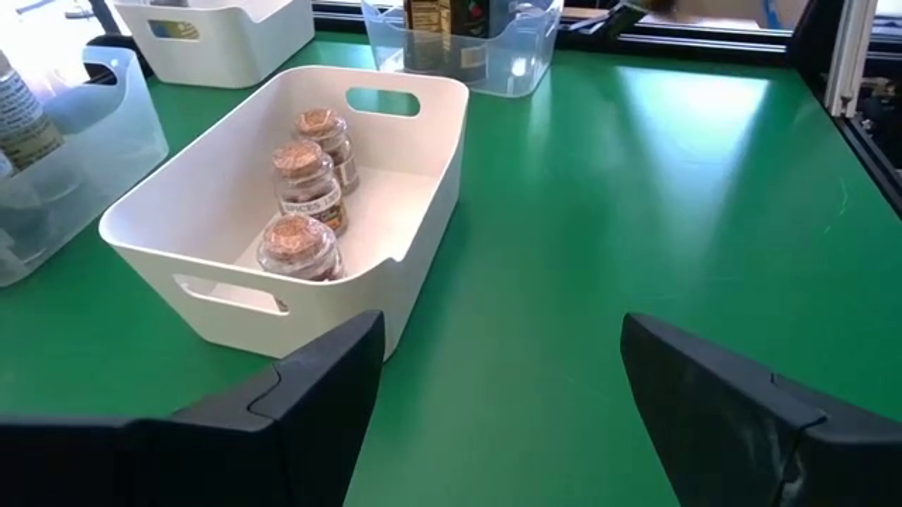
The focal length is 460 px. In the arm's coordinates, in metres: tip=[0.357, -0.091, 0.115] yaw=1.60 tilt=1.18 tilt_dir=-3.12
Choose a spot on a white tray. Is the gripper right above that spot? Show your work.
White tray: at (422, 141)
Going straight down, the gripper lands: below the image
Offset right in the image ≈ -0.033 m
Offset up in the image ≈ 0.238 m
Image right, in the arm's axes = (cos(yaw), sin(yaw)) = (cos(1.60), sin(1.60)) = (-0.029, 1.000)
Image up, in the arm's axes = (-sin(yaw), cos(yaw)) = (-1.000, -0.029)
Move = offset right × image right + offset up × image up = -0.033 × (-0.029, 1.000) + 0.238 × (-1.000, -0.029) = (-0.237, -0.040) m
Goal = tip + move = (0.357, -0.091) + (-0.237, -0.040) = (0.120, -0.131) m
Length of the move = √((-0.237)² + (-0.040)²) = 0.240 m
Lined up (within 0.02 m)? 0.240 ≥ 0.02, so no
